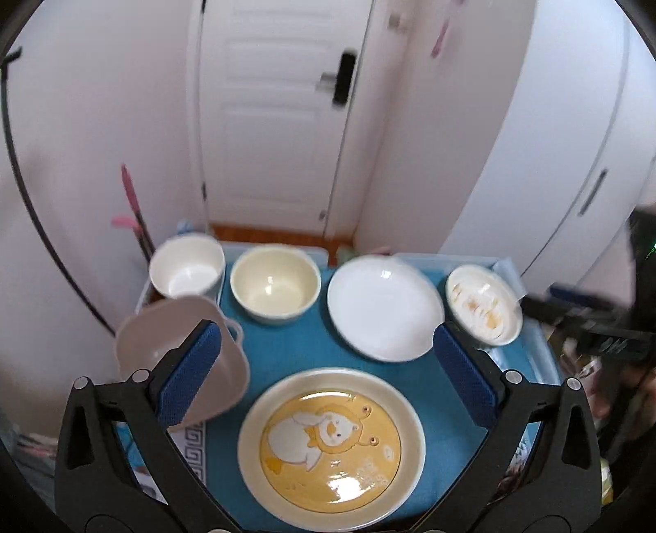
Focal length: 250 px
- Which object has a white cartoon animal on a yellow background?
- A large round plate
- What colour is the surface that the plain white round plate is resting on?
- Blue
- distance the large yellow cartoon plate at (331, 451) and the cream bowl at (274, 285)
(Unit: inches) Tell me briefly.
- Just about 10.3 inches.
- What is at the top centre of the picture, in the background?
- It is a closed white door with a dark handle plate.
- How far is the surface at (299, 278) located from the blue tablecloth at (283, 356)? (Unit: inches) Tell me briefly.
- The distance is about 4.9 inches.
- Checking: how far is the surface at (365, 115) from my camera right now? (Unit: inches) Tell me briefly.
- I'd say 39.6 inches.
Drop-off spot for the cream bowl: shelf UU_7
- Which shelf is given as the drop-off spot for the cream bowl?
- Shelf UU_7
